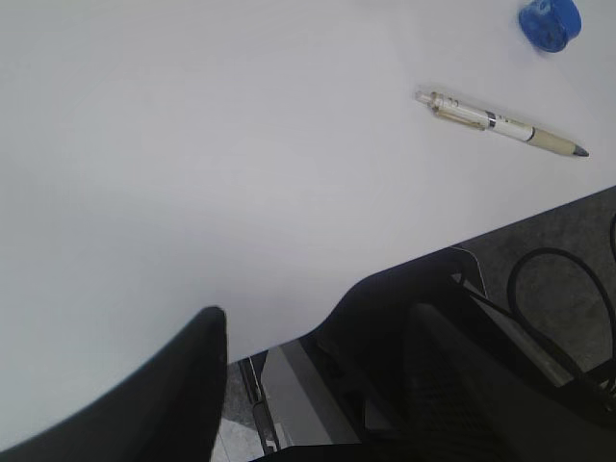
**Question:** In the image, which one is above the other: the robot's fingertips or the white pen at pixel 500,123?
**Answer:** the white pen at pixel 500,123

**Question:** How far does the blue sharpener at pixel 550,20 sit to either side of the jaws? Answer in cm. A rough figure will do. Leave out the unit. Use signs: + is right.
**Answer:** 17

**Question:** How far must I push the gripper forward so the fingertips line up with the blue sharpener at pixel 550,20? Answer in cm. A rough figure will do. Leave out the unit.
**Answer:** 27

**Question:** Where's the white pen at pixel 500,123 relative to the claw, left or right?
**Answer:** right

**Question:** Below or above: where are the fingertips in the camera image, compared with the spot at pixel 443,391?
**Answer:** above

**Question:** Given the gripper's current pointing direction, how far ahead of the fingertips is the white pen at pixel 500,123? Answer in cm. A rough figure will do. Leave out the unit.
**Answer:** 26

